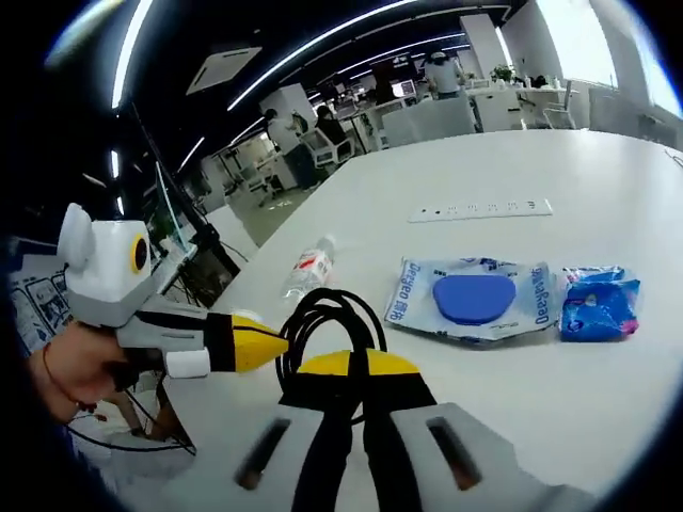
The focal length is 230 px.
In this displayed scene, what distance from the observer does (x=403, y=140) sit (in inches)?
39.62

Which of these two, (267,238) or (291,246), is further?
(267,238)

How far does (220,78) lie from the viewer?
7.316 ft

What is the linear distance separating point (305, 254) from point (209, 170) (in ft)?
18.15

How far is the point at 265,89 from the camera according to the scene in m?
4.23

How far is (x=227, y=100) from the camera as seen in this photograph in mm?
3579

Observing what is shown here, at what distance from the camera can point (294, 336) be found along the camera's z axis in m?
0.17

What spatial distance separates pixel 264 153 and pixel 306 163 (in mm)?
2024

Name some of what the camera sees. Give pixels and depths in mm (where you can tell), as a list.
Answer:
- cable [319,325]
- packet [470,299]: 245 mm
- bottle [307,269]: 367 mm

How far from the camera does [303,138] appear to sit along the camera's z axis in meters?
2.88

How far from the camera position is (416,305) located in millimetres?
280

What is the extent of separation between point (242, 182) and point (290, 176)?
128.6 centimetres

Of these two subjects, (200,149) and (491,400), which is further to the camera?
(200,149)

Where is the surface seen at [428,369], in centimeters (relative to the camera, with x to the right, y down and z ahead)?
(8.2, 13.4, 21.3)

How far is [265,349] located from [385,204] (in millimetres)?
472

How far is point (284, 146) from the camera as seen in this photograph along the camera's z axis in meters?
3.34

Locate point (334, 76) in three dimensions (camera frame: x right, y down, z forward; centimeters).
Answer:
(-29.2, -261.5, 267.5)

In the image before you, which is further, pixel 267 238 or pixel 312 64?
pixel 312 64
